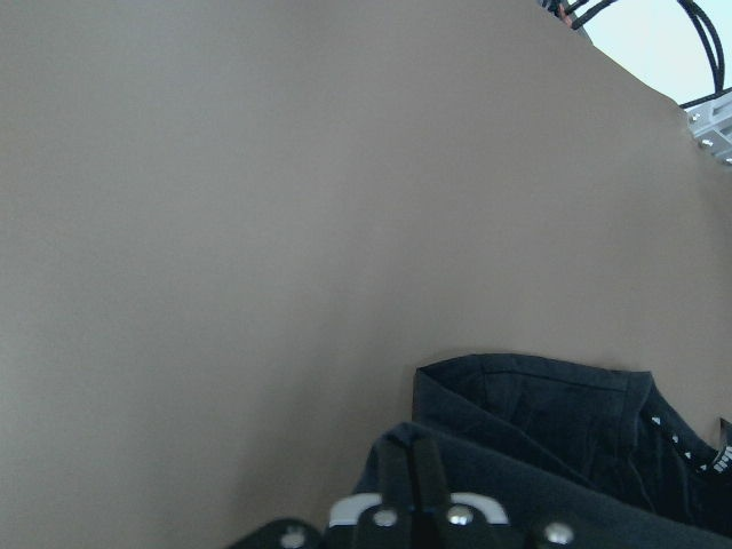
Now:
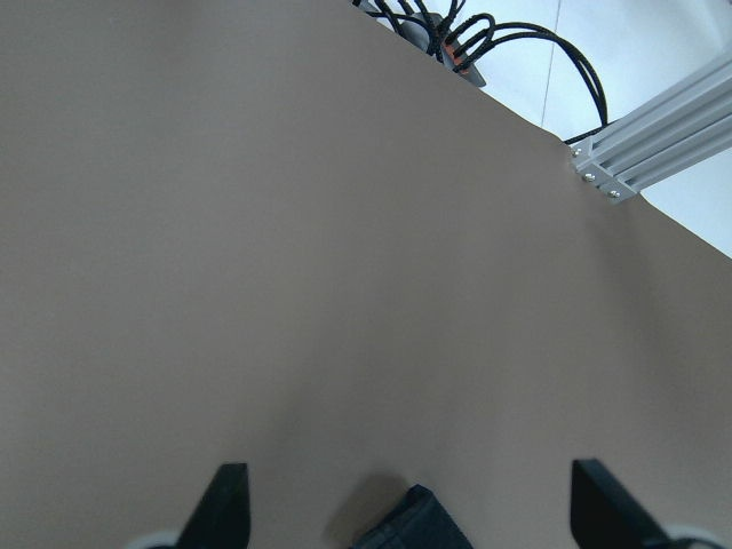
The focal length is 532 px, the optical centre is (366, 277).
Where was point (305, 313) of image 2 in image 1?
[448, 275]
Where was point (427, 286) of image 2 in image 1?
[555, 251]
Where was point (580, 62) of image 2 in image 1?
[698, 18]
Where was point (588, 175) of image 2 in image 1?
[705, 141]
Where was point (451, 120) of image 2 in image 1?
[574, 84]
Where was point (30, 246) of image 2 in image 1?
[211, 206]
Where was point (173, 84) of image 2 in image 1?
[323, 48]
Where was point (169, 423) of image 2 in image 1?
[337, 375]
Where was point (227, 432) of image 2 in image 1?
[385, 385]
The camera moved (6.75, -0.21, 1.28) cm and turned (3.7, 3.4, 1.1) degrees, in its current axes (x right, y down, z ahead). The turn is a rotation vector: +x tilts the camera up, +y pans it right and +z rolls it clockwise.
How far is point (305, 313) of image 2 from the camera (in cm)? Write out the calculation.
Same point in image 1: (448, 275)
Lens distortion: small
Without the rotation = (448, 275) rotated by (-3.7, -3.4, -1.1) degrees = (416, 308)
Parallax in x = 416 - 305 = 111 px
Pixels from centre = 416 - 366 = 50 px
Depth = (focal length × move right - pixels from centre × move ahead) / parallax = (532 × 6.75 - 50 × 1.28) / 111 = (3591 - 64) / 111 = 3527 / 111 = 31.8 cm
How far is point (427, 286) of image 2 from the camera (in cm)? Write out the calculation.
Same point in image 1: (555, 251)
Lens distortion: small
Without the rotation = (555, 251) rotated by (-3.7, -3.4, -1.1) degrees = (520, 282)
Parallax in x = 520 - 427 = 93 px
Pixels from centre = 520 - 366 = 154 px
Depth = (focal length × move right - pixels from centre × move ahead) / parallax = (532 × 6.75 - 154 × 1.28) / 93 = (3591 - 197.12) / 93 = 3393.88 / 93 = 36.5 cm
